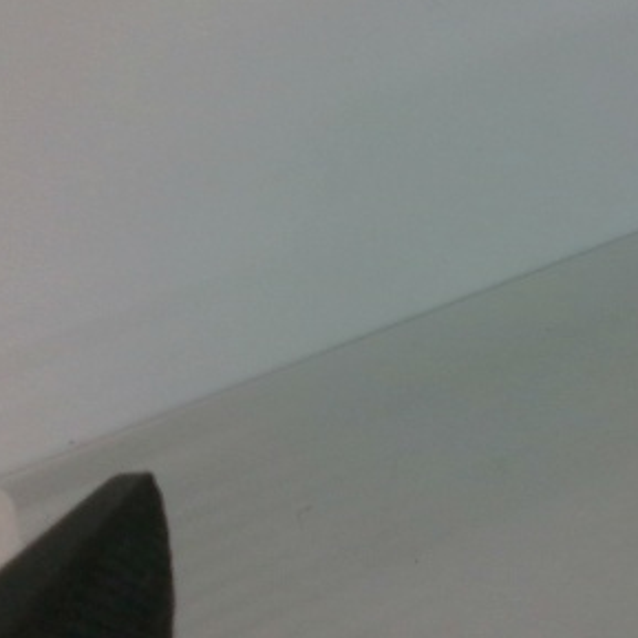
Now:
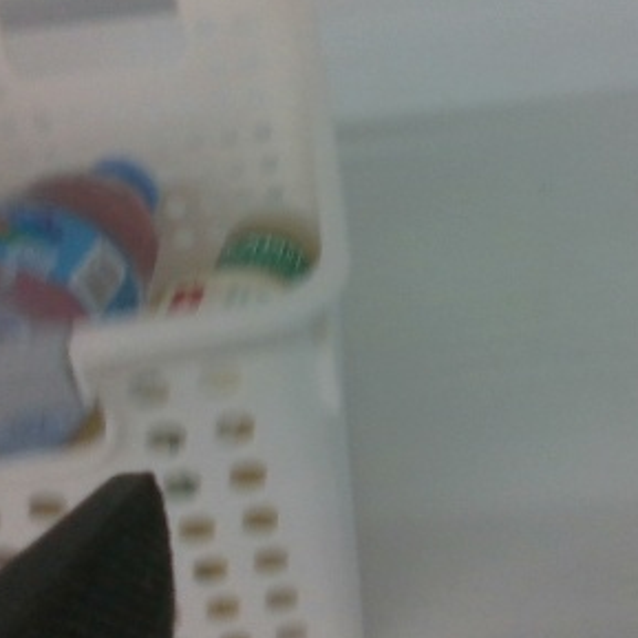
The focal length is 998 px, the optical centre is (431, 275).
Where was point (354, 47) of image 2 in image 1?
[85, 381]
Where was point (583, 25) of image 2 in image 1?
[308, 305]
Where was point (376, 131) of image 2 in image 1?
[129, 446]
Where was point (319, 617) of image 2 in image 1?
out of view
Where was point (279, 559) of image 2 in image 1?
out of view
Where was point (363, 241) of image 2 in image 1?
hidden
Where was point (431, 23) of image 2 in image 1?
[159, 342]
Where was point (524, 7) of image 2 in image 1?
[247, 306]
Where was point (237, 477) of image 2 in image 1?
out of view
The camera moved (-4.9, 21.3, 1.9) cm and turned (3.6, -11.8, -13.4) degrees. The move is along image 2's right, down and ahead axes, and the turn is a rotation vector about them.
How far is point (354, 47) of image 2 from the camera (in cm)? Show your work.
In image 1: (85, 381)
Lens distortion: small
Corrected for the turn = (85, 381) rotated by (-3.6, 11.8, 13.4) degrees = (278, 381)
Disparity in y = 381 − 47 = 334 px
Pixels from centre = 381 − 275 = 106 px
Depth = (focal length × move down − pixels from centre × move ahead) ÷ disparity = (998 × 21.3 − 106 × 1.9) ÷ 334 = (21257.4 − 201.4) ÷ 334 = 21056 ÷ 334 = 63.0 cm
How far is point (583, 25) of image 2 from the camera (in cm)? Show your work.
In image 1: (308, 305)
Lens distortion: small
Corrected for the turn = (308, 305) rotated by (-3.6, 11.8, 13.4) degrees = (502, 362)
Disparity in y = 362 − 25 = 337 px
Pixels from centre = 362 − 275 = 87 px
Depth = (focal length × move down − pixels from centre × move ahead) ÷ disparity = (998 × 21.3 − 87 × 1.9) ÷ 337 = (21257.4 − 165.3) ÷ 337 = 21092.1 ÷ 337 = 62.6 cm
